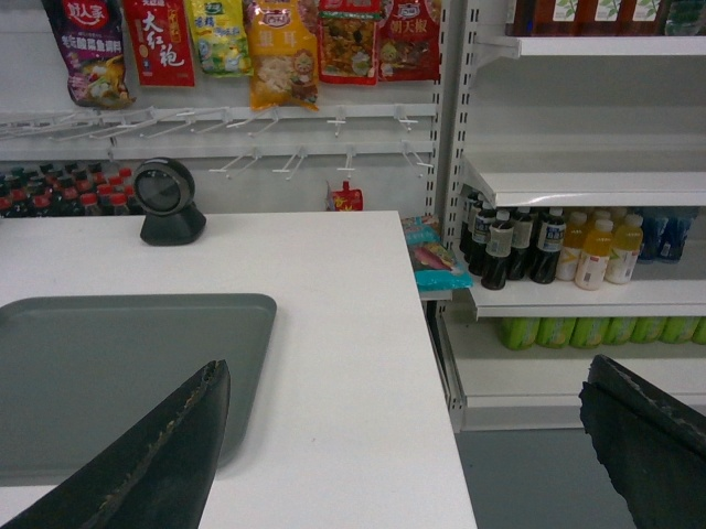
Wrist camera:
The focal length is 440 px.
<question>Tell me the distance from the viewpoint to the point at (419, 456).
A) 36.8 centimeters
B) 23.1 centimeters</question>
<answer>A) 36.8 centimeters</answer>
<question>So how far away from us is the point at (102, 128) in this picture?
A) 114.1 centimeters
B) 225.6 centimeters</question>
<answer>A) 114.1 centimeters</answer>
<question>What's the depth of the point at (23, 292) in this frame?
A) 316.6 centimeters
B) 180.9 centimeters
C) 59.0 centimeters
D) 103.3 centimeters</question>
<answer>C) 59.0 centimeters</answer>
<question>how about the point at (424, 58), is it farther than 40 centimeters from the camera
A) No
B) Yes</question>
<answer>B) Yes</answer>
